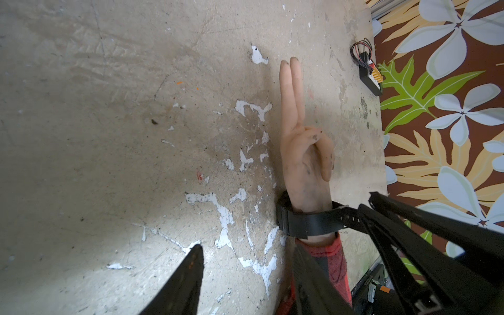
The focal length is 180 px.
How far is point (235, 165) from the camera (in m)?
0.194
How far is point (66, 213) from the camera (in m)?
0.110
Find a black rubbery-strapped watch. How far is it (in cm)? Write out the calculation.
Pixel: (300, 224)
Opposite edges: (276, 211), (344, 225)
Size in pixels = √((344 - 276)² + (225 - 211)²) = 69 px
True size ≈ 7.4 cm
Distance from the camera = focal length · true size / size in pixels = 180 · 7.4 / 69 = 19.3 cm
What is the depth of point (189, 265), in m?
0.077
